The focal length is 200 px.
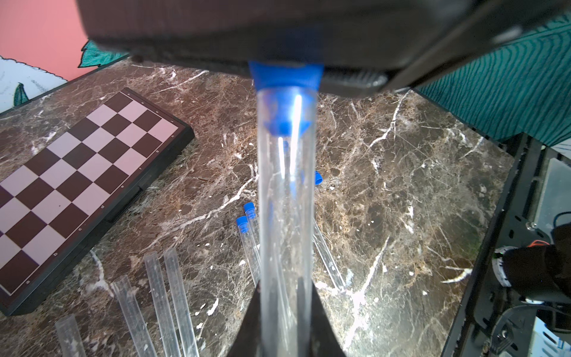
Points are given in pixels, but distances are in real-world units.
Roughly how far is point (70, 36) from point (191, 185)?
36.0 centimetres

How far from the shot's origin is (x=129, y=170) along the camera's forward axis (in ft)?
0.942

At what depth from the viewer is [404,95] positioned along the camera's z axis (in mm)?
450

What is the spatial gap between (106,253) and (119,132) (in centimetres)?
16.6

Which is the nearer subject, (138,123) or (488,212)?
(138,123)

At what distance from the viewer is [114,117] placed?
32.1 centimetres

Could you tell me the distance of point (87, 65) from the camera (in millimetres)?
411

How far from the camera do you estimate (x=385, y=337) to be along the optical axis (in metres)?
0.258

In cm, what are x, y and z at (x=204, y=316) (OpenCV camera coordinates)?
(-9.5, 16.6, 24.8)

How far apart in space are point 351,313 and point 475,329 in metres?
0.171

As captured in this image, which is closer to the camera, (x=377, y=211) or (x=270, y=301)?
(x=270, y=301)

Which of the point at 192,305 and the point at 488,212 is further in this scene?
the point at 488,212

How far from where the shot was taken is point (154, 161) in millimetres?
298

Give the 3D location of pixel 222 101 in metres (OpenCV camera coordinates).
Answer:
(-0.113, -0.130, 0.393)

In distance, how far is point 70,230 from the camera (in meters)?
0.247

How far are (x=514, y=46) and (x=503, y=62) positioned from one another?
0.089 ft

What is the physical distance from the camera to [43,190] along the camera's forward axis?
263mm

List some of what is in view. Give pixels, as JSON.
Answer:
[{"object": "tube", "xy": [285, 200]}]
